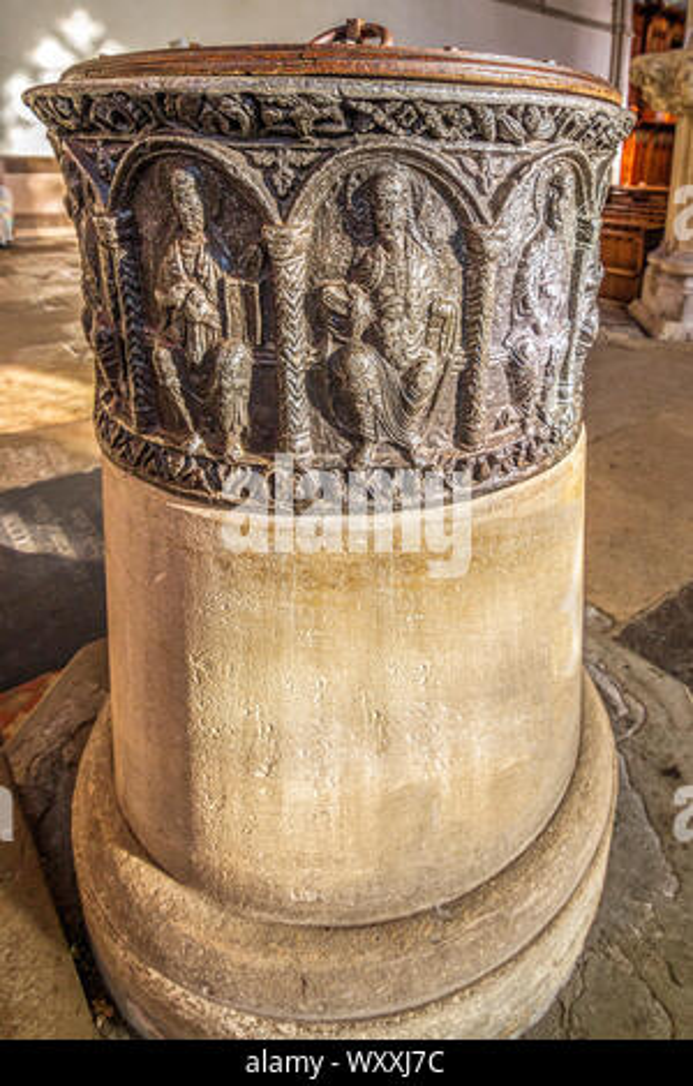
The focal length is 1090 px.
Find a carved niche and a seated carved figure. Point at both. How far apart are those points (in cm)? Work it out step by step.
Carved niche: pixel (384, 315), depth ≈ 105.1 cm
Seated carved figure: pixel (391, 324), depth ≈ 105.8 cm
Gap in the image plane ≈ 1.0 cm
Depth gap = 105.8 − 105.1 = 0.7 cm
Total distance = √(gap in the image plane² + depth gap²) = √(1.0² + 0.7²) = 1.2 cm
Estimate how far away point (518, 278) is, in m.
1.105
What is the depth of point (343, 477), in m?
1.121
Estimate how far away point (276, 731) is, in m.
1.207
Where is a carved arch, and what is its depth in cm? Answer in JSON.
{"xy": [403, 158], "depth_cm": 100.1}
